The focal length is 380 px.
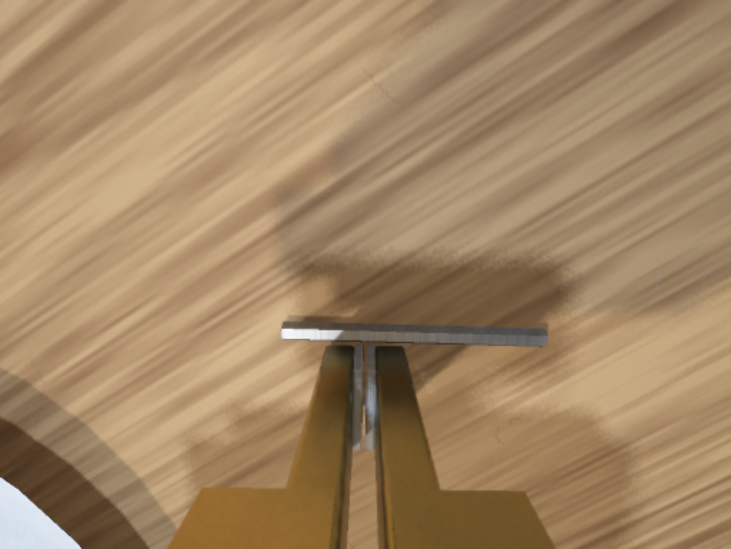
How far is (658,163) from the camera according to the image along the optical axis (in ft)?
0.340

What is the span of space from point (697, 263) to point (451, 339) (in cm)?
7.3

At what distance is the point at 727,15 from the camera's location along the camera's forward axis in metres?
0.096

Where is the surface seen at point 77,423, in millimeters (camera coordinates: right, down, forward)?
(-91, 47, 121)

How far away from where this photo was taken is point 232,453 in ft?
0.403

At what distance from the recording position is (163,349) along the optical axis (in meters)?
0.116

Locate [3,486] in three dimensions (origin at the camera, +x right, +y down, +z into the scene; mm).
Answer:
(-99, 58, 104)

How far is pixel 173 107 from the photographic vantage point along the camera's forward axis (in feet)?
0.335

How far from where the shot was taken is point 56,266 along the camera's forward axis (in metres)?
0.111

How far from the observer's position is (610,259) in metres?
0.109

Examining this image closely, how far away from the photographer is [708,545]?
0.128 metres

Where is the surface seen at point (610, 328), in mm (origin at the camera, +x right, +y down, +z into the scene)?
(72, 16, 113)

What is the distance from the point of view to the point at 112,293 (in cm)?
11.3
